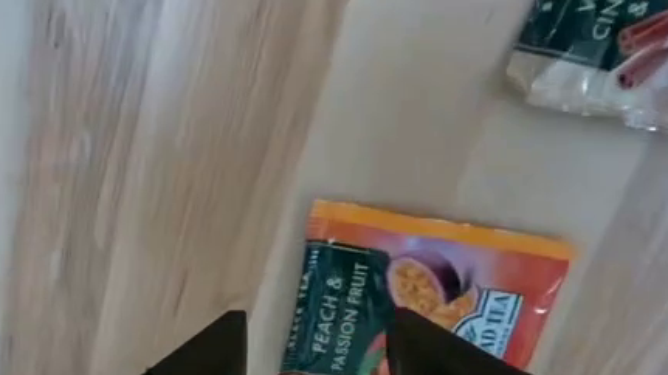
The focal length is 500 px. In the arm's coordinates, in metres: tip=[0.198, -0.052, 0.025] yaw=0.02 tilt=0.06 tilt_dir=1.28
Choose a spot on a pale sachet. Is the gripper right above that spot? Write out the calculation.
Pale sachet: pixel (643, 42)
Where the gripper would land: (306, 274)
Offset right in the picture ≈ 0.083 m
Offset up in the picture ≈ 0.062 m
Picture right, in the arm's axes = (cos(yaw), sin(yaw)) = (cos(0.02), sin(0.02)) = (1.000, 0.020)
Picture up, in the arm's axes = (-sin(yaw), cos(yaw)) = (-0.020, 1.000)
Move = offset right * picture right + offset up * picture up = 0.083 * (1.000, 0.020) + 0.062 * (-0.020, 1.000) = (0.082, 0.064) m
Goal = tip + move = (0.198, -0.052) + (0.082, 0.064) = (0.280, 0.012) m
Length of the move = sqrt(0.082^2 + 0.064^2) = 0.104 m
Lined up (within 0.02 m)? 0.104 >= 0.02, so no
